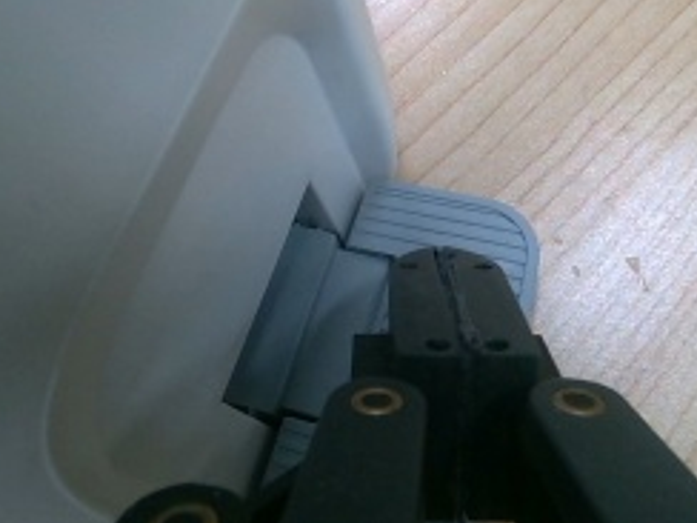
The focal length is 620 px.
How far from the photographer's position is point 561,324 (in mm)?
119

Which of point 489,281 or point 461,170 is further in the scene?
point 461,170

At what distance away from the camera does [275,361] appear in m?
0.102

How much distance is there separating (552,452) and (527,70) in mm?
110

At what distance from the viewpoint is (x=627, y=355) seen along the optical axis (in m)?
0.113

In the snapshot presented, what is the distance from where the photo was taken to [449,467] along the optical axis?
7.7 cm

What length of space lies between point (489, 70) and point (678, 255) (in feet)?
0.207

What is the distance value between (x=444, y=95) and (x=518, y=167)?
0.028 meters

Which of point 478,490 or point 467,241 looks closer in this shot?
point 478,490

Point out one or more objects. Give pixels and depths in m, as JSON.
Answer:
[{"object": "bin pedal", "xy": [444, 227], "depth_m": 0.114}]

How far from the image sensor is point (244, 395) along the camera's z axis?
98 mm

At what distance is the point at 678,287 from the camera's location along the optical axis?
0.381 feet

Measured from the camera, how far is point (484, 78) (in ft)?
0.491

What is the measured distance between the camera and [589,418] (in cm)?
6.5

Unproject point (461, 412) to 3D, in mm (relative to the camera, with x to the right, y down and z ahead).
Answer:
(14, 19, 76)

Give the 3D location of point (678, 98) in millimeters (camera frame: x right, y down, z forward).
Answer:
(73, -36, 134)

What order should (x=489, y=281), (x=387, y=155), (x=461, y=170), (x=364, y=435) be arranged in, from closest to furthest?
(x=364, y=435) → (x=489, y=281) → (x=387, y=155) → (x=461, y=170)

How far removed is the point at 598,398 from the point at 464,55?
109 millimetres
